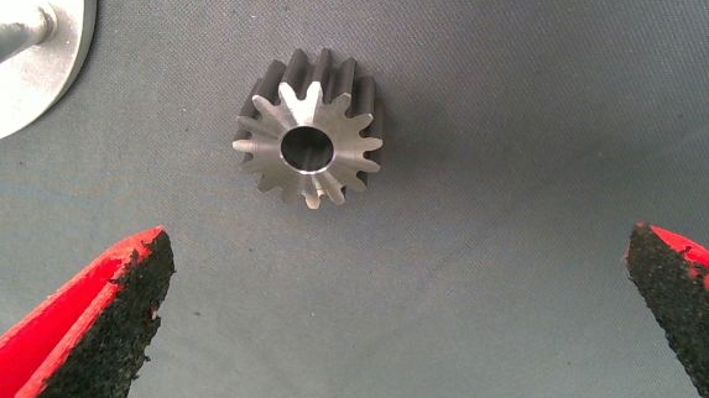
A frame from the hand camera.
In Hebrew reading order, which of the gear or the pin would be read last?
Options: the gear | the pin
the pin
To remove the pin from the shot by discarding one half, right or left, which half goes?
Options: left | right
left
